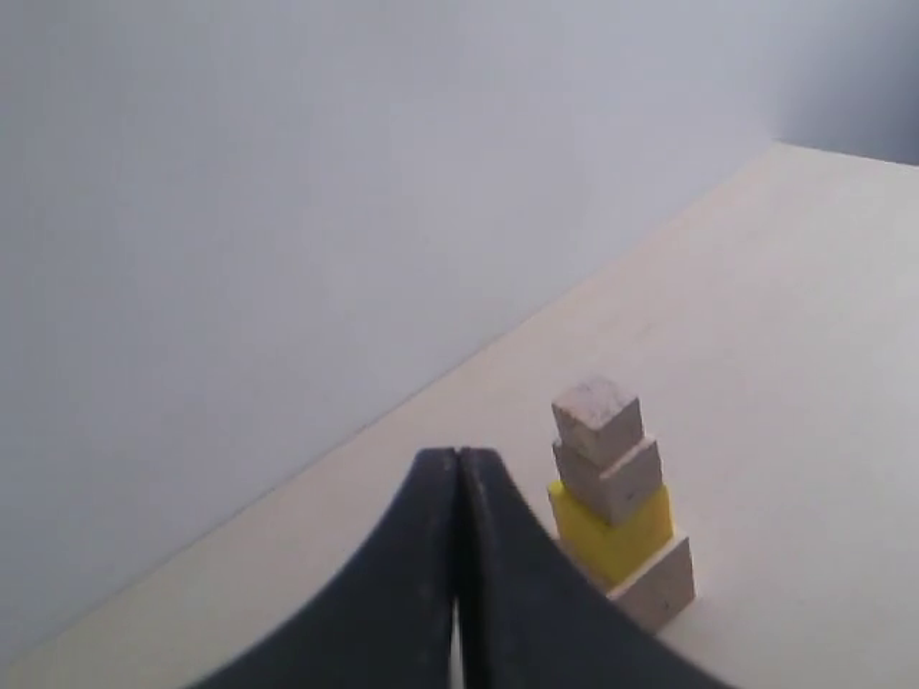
Tell me how wide the small cube at (598,415) is.
approx. 2.2 in

distance camera the yellow cube at (610,551)
approx. 18.9 in

